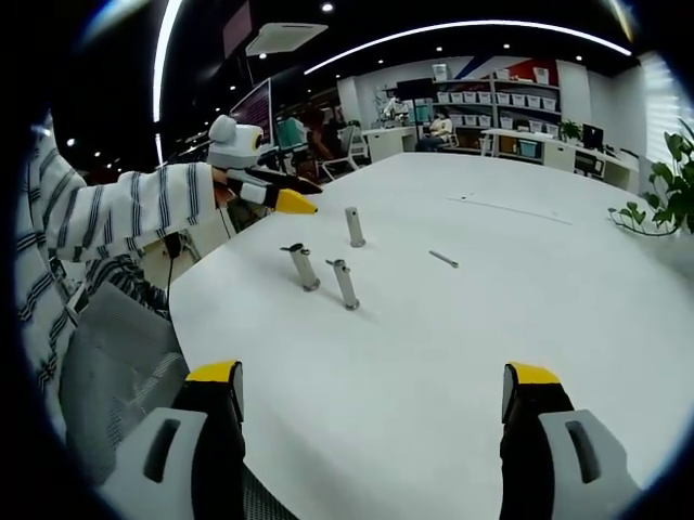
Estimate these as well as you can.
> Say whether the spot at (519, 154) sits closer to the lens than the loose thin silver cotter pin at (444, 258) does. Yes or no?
no
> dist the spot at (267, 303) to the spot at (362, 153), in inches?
around 145.1 inches
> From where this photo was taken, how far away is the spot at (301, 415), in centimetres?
around 16.8 centimetres
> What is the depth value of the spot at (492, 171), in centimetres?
around 64.1 centimetres
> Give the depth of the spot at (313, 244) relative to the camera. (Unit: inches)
around 16.6 inches
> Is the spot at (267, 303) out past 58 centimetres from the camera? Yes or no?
no
